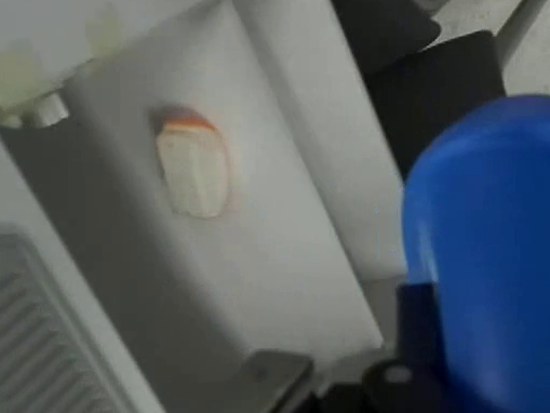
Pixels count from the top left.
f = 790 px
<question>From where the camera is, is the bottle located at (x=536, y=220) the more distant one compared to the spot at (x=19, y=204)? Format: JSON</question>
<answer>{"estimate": false}</answer>
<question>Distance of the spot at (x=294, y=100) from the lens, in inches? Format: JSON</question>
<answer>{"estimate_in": 22.2}</answer>
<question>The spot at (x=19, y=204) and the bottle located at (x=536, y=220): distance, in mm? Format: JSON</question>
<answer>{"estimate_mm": 195}</answer>
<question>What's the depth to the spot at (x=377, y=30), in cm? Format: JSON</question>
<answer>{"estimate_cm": 58.7}</answer>
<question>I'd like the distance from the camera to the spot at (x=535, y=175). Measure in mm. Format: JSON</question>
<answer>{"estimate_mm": 136}</answer>
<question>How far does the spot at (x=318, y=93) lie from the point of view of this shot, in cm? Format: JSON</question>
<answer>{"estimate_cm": 55.5}</answer>
